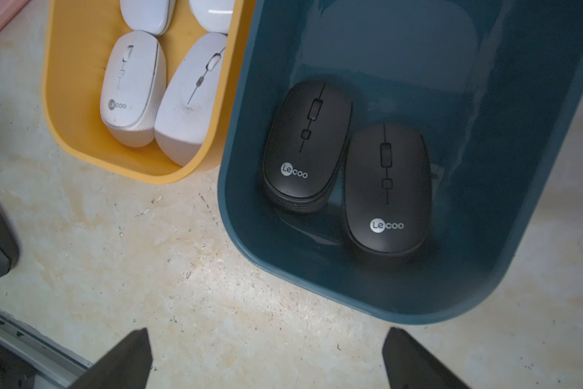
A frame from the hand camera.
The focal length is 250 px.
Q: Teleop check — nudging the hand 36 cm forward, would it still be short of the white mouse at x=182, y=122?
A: No
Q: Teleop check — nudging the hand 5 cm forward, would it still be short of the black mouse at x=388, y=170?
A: Yes
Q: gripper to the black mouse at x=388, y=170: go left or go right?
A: Right
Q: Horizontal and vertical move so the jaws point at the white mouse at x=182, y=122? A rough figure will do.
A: Left: 7 cm, up: 4 cm
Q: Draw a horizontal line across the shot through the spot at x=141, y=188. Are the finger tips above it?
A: No
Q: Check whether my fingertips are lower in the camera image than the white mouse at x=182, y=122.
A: Yes
